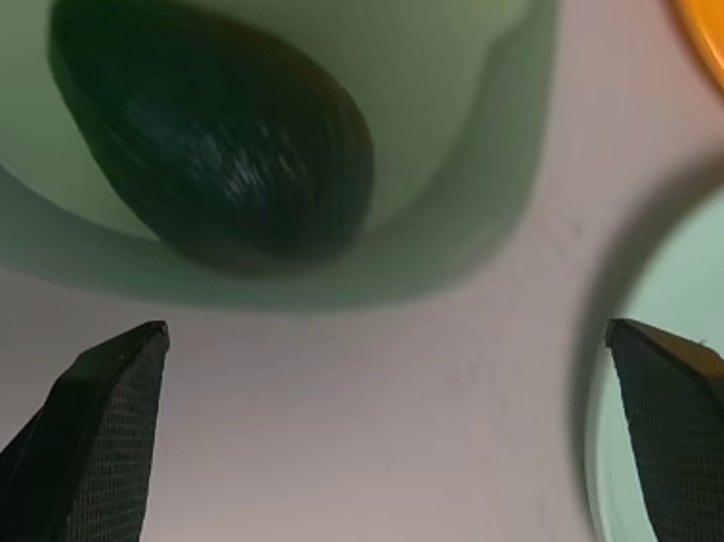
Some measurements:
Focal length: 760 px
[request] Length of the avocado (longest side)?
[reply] It's 90mm long.
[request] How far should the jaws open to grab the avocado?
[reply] Approximately 60mm.
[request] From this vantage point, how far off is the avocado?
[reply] 179mm from the camera.
